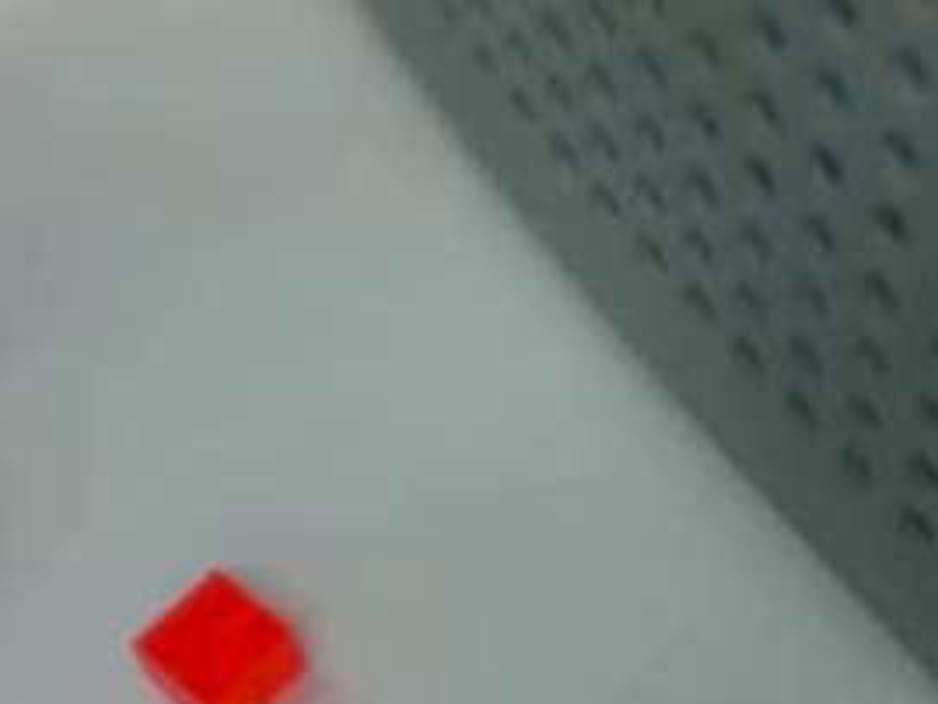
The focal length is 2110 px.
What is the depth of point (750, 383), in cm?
26.3
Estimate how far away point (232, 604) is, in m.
0.277
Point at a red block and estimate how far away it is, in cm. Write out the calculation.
Pixel: (222, 653)
Opposite edges: (175, 606), (272, 703)
Size in the image = √((272 - 175)² + (703 - 606)²) = 137 px
Physical size ≈ 1.8 cm
Depth = focal length · physical size / size in the image = 2110 · 1.8 / 137 = 27.7 cm
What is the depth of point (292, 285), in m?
0.318
